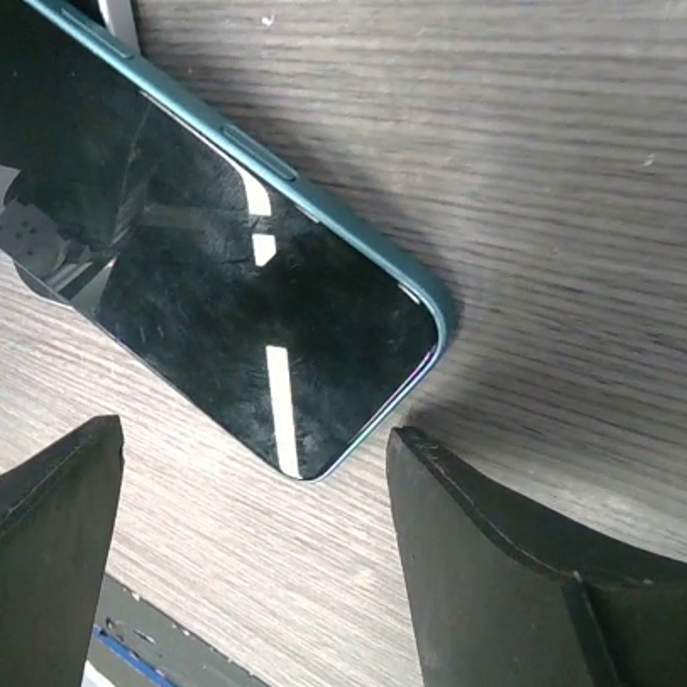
Hey, if the robot just pushed the gripper straight forward, would it end up within 4 centimeters of the phone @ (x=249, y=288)?
Yes.
Based on this photo, does the end effector appear left of the blue case @ (x=163, y=90)?
No.
Which is it in the photo: is the phone up or down from the blue case @ (x=163, y=90)?
Down.
